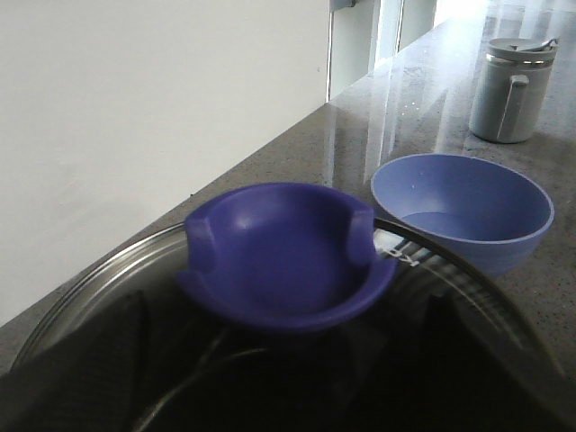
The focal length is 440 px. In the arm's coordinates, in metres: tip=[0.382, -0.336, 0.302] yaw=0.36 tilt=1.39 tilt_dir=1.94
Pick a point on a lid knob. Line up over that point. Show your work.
Lid knob: pixel (287, 256)
Spot straight below the gripper: (286, 323)
Offset right in the picture ≈ 0.000 m
Offset up in the picture ≈ 0.021 m
Picture right, in the arm's axes = (cos(yaw), sin(yaw)) = (cos(0.36), sin(0.36)) = (0.936, 0.352)
Picture up, in the arm's axes = (-sin(yaw), cos(yaw)) = (-0.352, 0.936)
Move = offset right × picture right + offset up × picture up = 0.000 × (0.936, 0.352) + 0.021 × (-0.352, 0.936) = (-0.007, 0.020) m
Goal = tip + move = (0.382, -0.336) + (-0.007, 0.020) = (0.375, -0.316) m
Distance to move = √((-0.007)² + 0.020²) = 0.021 m
Lined up before the move (within 0.02 m)? 0.021 ≥ 0.02, so no
